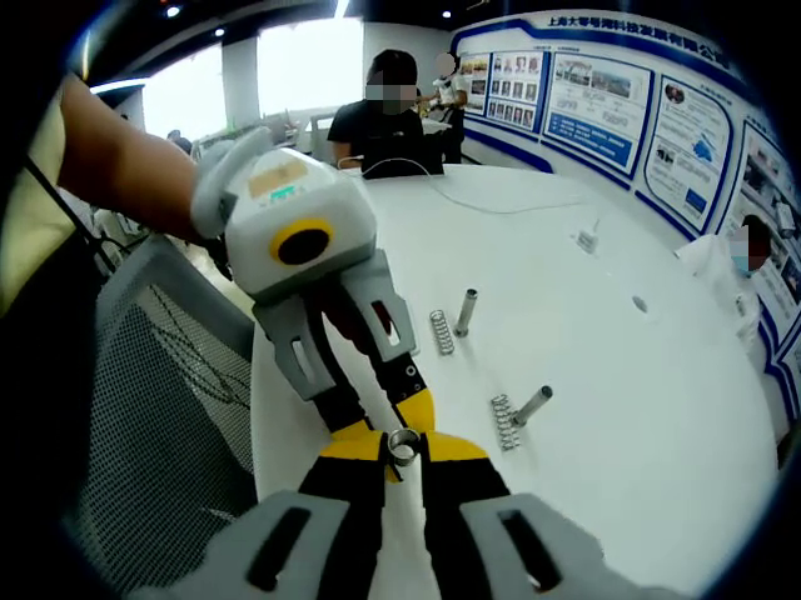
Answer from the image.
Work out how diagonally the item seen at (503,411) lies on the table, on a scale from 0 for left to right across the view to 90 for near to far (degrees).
85°
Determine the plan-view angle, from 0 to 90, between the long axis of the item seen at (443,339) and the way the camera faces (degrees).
12°
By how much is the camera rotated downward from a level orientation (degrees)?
44°
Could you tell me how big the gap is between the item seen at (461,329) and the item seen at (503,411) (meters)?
0.08 m
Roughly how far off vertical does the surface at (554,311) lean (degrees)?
90°
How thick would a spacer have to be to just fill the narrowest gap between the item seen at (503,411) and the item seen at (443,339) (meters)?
0.07 m
